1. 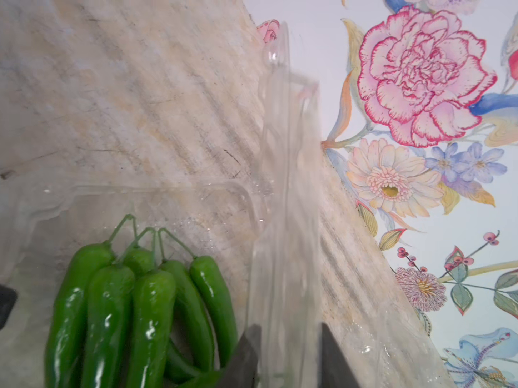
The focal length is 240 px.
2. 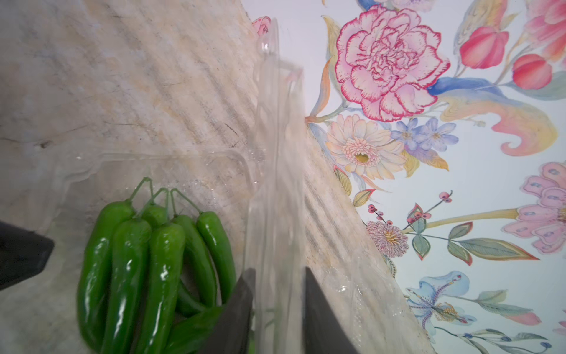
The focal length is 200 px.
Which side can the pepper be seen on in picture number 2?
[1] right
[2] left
[2] left
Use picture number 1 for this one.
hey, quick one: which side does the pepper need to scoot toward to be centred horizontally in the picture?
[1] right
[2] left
[1] right
